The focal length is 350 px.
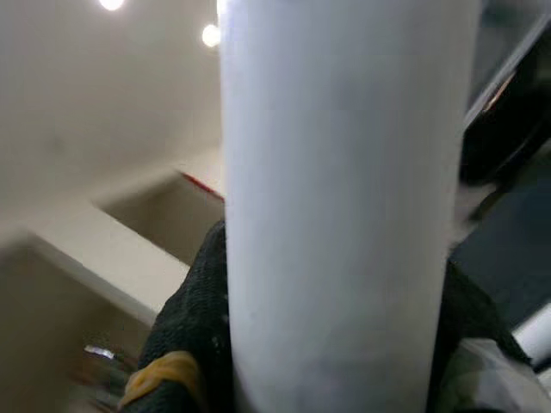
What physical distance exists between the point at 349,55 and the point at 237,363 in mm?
52

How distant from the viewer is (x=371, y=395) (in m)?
0.055

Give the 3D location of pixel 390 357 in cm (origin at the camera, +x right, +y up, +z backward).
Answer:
(1.8, -2.4, -5.4)

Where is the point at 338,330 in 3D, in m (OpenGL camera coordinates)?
(0.009, -0.019, -0.052)

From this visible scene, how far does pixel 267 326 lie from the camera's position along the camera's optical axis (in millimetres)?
53

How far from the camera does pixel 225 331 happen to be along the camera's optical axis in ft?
0.195

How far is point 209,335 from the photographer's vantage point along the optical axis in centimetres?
5.8

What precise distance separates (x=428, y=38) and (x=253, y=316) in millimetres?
50

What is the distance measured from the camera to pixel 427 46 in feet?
0.176

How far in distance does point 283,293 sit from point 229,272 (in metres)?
0.011

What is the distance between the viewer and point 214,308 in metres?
0.061

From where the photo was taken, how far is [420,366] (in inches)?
2.25

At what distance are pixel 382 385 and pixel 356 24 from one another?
0.055 metres

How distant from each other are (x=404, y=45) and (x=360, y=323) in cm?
4.2

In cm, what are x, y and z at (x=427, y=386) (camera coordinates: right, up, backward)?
(2.6, -3.2, -6.0)

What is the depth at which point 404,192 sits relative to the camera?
0.057 m

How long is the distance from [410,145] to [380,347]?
3.2 cm

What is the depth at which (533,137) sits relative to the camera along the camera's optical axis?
0.806 m
